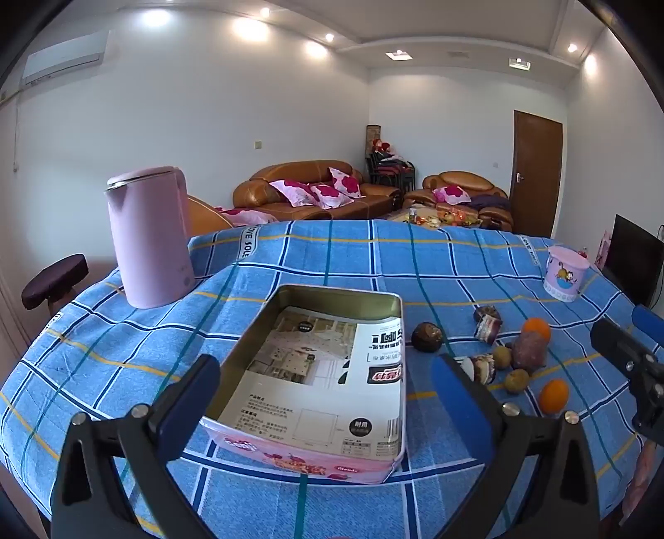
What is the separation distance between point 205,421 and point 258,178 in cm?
264.8

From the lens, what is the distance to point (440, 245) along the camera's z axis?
0.440m

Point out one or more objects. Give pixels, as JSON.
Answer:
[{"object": "open tin", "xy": [395, 324]}]

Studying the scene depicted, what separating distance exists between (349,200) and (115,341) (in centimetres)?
272.2

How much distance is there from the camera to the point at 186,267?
380mm

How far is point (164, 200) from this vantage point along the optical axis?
1.022ft

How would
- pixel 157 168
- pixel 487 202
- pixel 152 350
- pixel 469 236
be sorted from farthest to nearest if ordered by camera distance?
pixel 487 202, pixel 469 236, pixel 157 168, pixel 152 350

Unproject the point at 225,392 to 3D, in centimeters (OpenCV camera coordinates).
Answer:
(-8.9, 9.8, 20.2)

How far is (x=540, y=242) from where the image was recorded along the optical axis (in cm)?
44.9

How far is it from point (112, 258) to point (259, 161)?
1815 mm

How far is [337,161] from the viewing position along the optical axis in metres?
3.238

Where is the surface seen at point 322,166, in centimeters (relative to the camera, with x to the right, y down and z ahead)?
(-2.3, -150.1, 299.0)

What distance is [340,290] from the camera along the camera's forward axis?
0.976 feet

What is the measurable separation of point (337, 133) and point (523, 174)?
3036mm

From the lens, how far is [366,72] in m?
3.387

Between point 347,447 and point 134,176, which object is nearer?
point 347,447

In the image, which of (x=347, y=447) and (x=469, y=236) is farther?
(x=469, y=236)

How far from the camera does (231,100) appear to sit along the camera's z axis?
6.399ft
